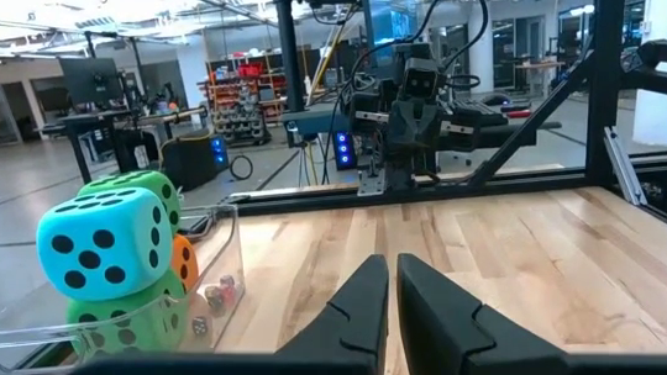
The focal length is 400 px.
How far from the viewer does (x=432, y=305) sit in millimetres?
73

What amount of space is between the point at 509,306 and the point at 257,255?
0.367m

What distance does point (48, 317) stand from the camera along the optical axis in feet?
1.227

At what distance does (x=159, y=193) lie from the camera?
18.30 inches

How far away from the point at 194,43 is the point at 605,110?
18.233 feet

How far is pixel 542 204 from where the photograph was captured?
0.659 meters

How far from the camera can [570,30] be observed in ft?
14.920

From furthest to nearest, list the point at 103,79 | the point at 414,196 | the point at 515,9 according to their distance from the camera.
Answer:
the point at 515,9 → the point at 103,79 → the point at 414,196

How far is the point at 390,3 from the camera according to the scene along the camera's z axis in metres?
1.277

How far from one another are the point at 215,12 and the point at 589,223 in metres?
5.635

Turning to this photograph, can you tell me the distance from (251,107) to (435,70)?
17.065ft

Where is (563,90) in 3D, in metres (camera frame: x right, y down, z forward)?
(0.402, -0.169, 0.677)

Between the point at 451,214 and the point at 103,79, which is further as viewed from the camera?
the point at 103,79

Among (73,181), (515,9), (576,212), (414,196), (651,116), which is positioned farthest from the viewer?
(73,181)

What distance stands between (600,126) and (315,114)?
29.41 inches

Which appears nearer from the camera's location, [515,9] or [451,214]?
[451,214]

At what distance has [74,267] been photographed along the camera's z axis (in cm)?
33.1

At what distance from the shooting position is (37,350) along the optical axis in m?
0.409

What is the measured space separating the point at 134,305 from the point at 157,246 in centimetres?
5.5

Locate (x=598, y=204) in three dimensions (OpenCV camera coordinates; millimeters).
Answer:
(434, 27, 627)

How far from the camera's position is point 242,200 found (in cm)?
85.9

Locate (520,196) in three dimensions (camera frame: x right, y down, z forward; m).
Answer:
(0.340, 0.017, 0.707)

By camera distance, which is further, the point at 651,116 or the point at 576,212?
the point at 651,116
